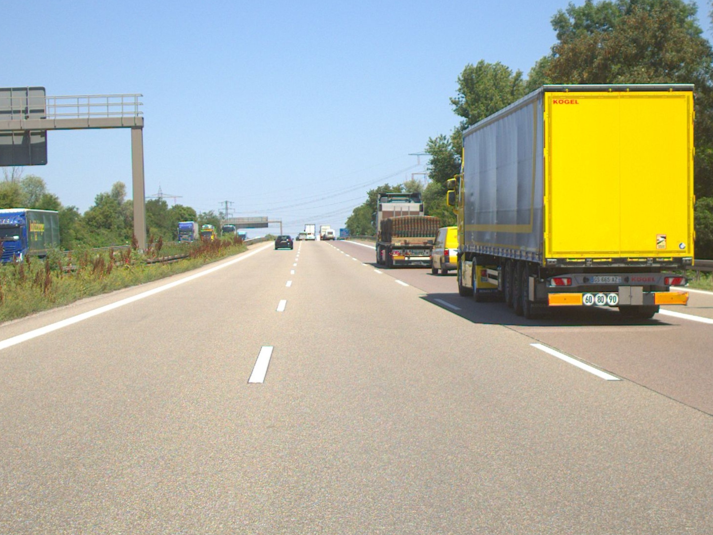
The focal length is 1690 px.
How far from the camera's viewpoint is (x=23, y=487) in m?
10.4

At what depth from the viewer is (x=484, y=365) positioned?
65.8ft

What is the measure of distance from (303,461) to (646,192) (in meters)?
16.7

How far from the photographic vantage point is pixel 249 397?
1611cm

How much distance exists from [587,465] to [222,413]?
453 centimetres

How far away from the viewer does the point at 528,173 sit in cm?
3264

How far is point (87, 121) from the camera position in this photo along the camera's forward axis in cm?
7525

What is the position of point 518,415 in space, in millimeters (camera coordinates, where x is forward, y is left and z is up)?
(14675, -1408, -1280)

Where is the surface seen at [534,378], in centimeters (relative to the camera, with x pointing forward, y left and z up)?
(1851, -195, -120)

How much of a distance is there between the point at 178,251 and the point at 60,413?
60736 millimetres

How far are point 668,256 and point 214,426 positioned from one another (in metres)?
15.1

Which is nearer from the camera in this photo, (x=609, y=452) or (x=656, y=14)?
(x=609, y=452)

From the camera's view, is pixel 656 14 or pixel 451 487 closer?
pixel 451 487

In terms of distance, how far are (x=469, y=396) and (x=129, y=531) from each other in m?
7.72

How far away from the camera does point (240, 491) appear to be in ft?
33.7

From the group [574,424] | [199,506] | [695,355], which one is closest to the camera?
[199,506]

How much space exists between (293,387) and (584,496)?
772cm

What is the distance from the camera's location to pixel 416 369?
19.7 meters

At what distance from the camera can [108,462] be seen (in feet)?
37.8

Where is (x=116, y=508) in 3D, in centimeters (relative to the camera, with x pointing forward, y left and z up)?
(952, 135, -135)

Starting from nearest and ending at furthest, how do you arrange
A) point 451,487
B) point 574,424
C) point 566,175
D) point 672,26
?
point 451,487
point 574,424
point 566,175
point 672,26

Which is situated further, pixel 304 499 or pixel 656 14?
pixel 656 14

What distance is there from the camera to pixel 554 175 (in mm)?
28843
